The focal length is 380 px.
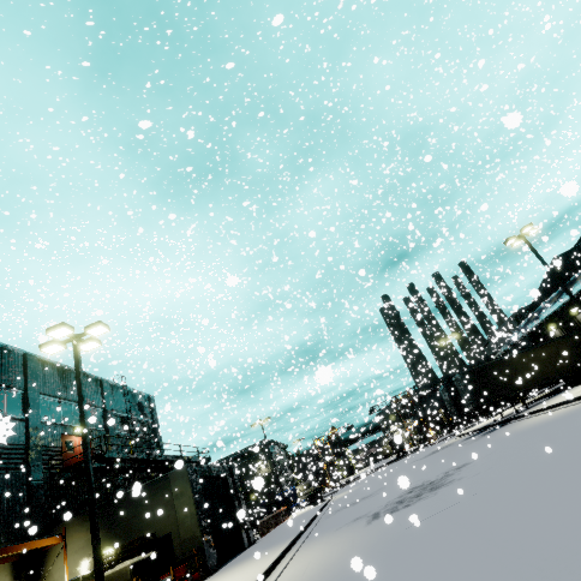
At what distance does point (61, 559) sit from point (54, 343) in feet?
39.8

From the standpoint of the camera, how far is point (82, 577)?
2021 centimetres

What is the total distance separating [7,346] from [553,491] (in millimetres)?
27212

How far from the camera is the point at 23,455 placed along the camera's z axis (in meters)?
22.6

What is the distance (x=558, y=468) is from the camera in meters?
8.17

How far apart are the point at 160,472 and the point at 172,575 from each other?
21.7 metres

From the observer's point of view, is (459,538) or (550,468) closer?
(459,538)

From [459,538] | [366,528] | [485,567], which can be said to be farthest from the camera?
[366,528]

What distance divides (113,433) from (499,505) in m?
30.0

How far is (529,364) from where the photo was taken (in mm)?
29021

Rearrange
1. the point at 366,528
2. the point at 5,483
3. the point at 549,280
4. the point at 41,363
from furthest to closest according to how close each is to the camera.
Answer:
the point at 549,280
the point at 41,363
the point at 5,483
the point at 366,528

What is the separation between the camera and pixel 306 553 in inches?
539

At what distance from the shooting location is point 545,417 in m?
20.0

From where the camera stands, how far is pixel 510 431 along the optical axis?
2136 cm

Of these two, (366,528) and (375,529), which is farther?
(366,528)

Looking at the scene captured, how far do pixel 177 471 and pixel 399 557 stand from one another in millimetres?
16080

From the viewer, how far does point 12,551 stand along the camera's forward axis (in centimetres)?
1749

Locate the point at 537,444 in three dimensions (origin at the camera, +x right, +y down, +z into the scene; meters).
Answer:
(8.24, 5.04, 12.61)

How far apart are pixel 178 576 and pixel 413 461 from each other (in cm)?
2795

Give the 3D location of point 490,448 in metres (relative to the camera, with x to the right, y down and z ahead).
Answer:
(9.53, 7.35, 18.14)

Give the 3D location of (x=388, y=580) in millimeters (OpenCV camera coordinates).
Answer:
(1640, 4678, 6554)

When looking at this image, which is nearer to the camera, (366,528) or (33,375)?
(366,528)

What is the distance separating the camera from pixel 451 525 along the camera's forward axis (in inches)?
315
